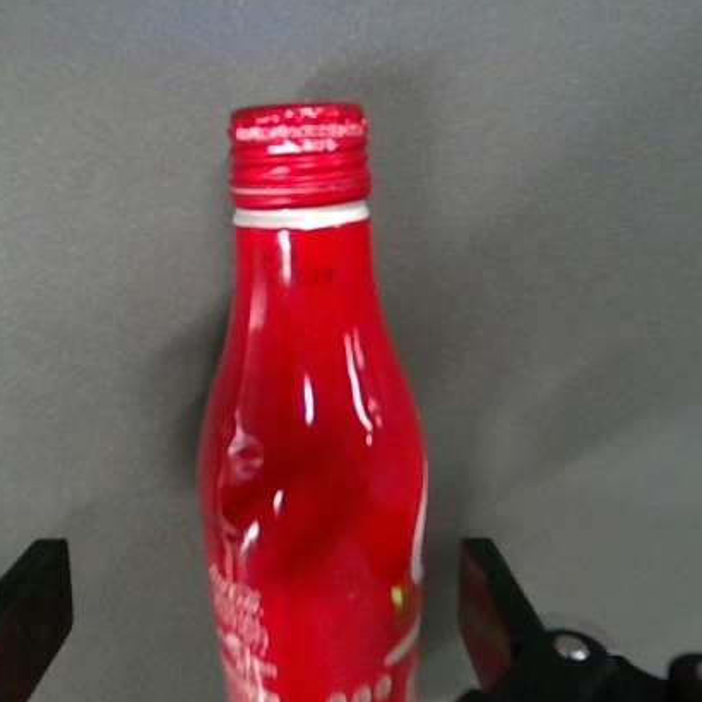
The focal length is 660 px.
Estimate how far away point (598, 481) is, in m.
0.180
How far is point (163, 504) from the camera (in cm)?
17.7
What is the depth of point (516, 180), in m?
0.156
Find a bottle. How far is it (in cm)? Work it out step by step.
Location: (312, 447)
Opposite edges: (206, 418), (416, 418)
Size in the image = 416 − 206 = 210 px
True size ≈ 4.3 cm
Depth = focal length × true size / size in the image = 660 × 4.3 / 210 = 13.5 cm
